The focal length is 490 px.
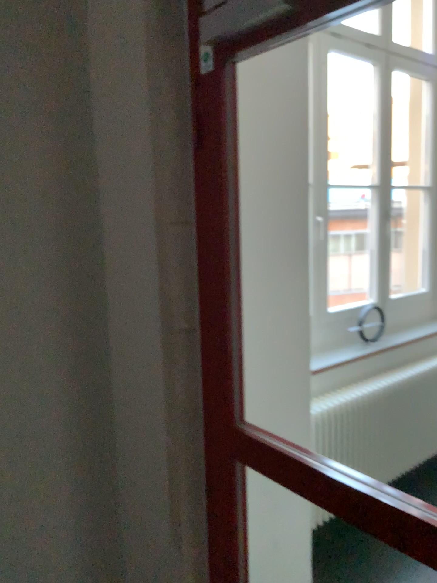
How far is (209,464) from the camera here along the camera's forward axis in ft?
4.66

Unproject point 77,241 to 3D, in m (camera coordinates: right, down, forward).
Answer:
(-0.48, -0.15, 1.67)

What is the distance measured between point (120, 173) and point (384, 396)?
1.89m

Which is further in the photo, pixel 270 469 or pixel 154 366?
pixel 154 366

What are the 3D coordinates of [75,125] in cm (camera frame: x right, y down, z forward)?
(-48, -53, 164)

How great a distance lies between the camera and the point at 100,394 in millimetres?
1780

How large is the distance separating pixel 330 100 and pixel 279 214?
263cm

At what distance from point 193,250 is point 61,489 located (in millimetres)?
995

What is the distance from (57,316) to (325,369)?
1.53m

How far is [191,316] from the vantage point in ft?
4.64

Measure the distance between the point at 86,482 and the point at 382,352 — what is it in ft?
6.21

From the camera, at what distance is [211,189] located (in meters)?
1.32

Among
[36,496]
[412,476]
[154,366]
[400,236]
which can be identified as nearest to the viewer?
[154,366]

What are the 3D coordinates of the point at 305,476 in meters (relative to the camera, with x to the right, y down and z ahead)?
(0.20, 0.44, 1.13)

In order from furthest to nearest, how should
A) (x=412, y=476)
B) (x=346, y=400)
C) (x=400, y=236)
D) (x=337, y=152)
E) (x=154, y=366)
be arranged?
(x=337, y=152)
(x=400, y=236)
(x=412, y=476)
(x=346, y=400)
(x=154, y=366)

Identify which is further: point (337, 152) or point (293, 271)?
point (337, 152)

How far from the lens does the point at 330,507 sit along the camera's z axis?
1088 mm

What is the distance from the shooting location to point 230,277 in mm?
1283

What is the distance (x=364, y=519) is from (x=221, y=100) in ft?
3.36

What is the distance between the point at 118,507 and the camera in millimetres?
1869

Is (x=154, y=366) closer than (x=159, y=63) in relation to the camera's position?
No

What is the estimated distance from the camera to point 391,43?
3025 mm

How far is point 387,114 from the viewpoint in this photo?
3033 mm
